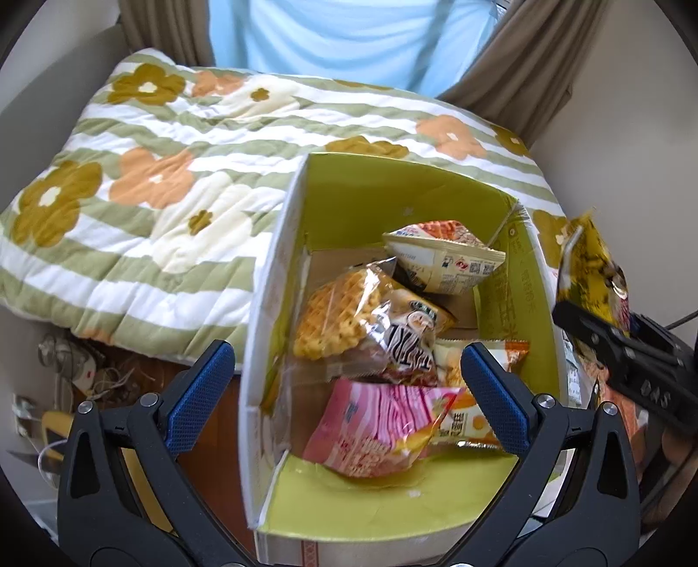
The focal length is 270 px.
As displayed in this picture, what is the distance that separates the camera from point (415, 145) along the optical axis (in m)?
0.742

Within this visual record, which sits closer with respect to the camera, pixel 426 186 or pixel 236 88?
pixel 426 186

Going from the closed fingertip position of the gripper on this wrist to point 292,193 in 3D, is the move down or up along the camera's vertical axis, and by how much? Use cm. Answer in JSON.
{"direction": "up", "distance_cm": 9.3}

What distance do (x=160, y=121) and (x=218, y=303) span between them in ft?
2.022

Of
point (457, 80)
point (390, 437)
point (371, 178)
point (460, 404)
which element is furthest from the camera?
point (457, 80)

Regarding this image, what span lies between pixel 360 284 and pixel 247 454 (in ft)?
0.498

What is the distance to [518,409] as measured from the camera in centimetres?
6.0

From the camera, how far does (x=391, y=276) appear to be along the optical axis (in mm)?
249

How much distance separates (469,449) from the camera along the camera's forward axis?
219 millimetres

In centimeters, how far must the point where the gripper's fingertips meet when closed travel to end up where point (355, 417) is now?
8.2

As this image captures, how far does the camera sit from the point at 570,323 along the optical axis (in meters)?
0.132

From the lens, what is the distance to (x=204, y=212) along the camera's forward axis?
50.8cm

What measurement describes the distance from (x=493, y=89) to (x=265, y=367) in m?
1.384

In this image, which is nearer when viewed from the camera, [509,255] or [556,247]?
[509,255]

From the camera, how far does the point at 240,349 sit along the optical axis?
39.2 centimetres

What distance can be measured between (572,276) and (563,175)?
119.7cm

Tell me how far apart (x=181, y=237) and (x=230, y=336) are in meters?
0.244

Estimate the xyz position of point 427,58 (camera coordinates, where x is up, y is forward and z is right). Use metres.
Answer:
(0.927, 0.881, 0.339)

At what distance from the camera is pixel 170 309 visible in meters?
0.393

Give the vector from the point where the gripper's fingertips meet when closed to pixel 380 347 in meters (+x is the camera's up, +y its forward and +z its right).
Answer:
(-0.025, 0.066, 0.023)

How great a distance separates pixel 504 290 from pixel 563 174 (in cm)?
110.5

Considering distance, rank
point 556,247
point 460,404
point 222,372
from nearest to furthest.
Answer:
point 222,372 → point 460,404 → point 556,247

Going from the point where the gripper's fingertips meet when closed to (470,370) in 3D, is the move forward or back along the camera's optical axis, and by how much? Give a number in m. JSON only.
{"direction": "back", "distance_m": 0.038}

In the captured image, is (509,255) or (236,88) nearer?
(509,255)

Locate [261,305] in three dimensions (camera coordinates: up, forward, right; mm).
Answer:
(-22, 153, -53)

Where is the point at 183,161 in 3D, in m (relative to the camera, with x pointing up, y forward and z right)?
(0.279, 0.560, -0.436)

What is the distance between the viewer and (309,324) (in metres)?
0.215
